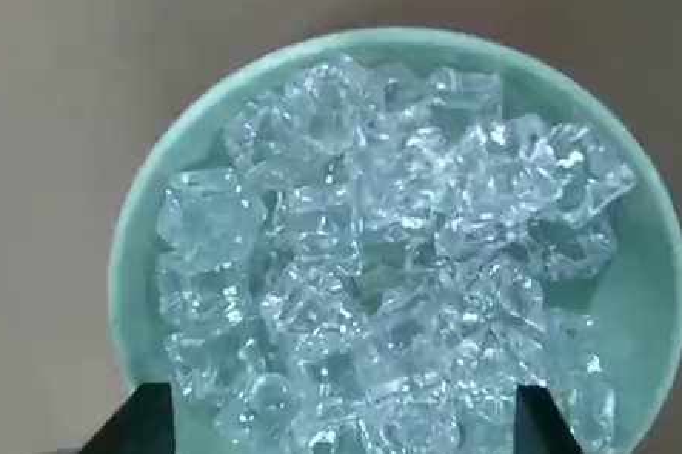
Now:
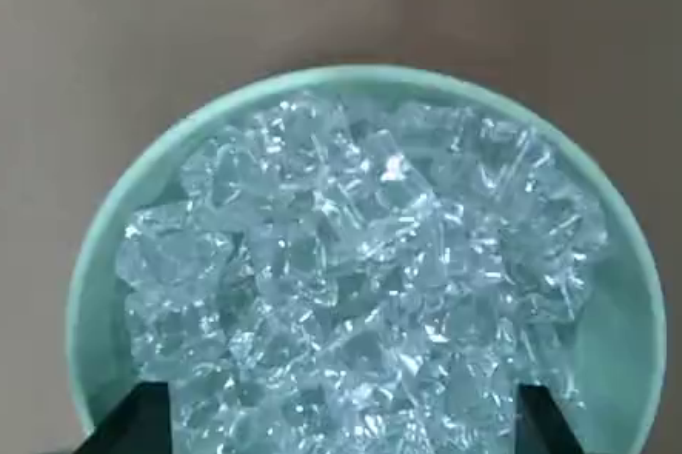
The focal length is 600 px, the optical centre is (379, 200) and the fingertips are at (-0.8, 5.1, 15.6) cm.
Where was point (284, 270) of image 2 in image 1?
[316, 233]
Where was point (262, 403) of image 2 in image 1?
[289, 365]
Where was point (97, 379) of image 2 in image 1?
[138, 338]
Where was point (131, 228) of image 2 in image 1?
[171, 190]
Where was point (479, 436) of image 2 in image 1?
[507, 401]
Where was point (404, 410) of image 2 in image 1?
[429, 375]
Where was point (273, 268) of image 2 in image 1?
[305, 233]
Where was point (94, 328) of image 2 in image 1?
[138, 287]
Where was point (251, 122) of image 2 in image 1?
[287, 83]
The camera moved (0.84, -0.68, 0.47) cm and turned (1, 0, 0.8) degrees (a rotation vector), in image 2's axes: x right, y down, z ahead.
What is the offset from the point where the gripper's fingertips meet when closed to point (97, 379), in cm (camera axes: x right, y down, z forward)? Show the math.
Match in image 1: (138, 338)
Lens distortion: small
Corrected for the turn = (138, 338) rotated by (-1, 0, -0.8) degrees = (139, 352)
Disparity in x = 139 - 97 = 42 px
Pixels from centre = 139 - 379 = -240 px
Depth = (focal length * move right - pixels from centre * move ahead) / disparity = (600 * 0.84 - (-240) * 0.47) / 42 = (504 - (-112.8)) / 42 = 616.8 / 42 = 14.7 cm
Right of the camera = (x - centre x) * depth / focal length = (97 - 379) * 14.7 / 600 = -6.9 cm
Down from the camera = (y - centre y) * depth / focal length = (379 - 200) * 14.7 / 600 = 4.4 cm
Offset = (right, down, depth) - fingertips = (-6.9, 4.4, 14.7) - (-0.8, 5.1, 15.6) = (-6.1, -0.7, -0.9) cm
Between the fingers? no
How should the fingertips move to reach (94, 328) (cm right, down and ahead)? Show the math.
Match in image 1: (138, 287)
Lens distortion: small
Corrected for the turn = (138, 287) rotated by (-1, 0, -0.8) degrees = (139, 301)
Disparity in x = 139 - 94 = 45 px
Pixels from centre = 139 - 379 = -240 px
Depth = (focal length * move right - pixels from centre * move ahead) / disparity = (600 * 0.84 - (-240) * 0.47) / 45 = (504 - (-112.8)) / 45 = 616.8 / 45 = 13.7 cm
Right of the camera = (x - centre x) * depth / focal length = (94 - 379) * 13.7 / 600 = -6.5 cm
Down from the camera = (y - centre y) * depth / focal length = (328 - 200) * 13.7 / 600 = 2.9 cm
Offset = (right, down, depth) - fingertips = (-6.5, 2.9, 13.7) - (-0.8, 5.1, 15.6) = (-5.7, -2.2, -1.9) cm
Between the fingers? no
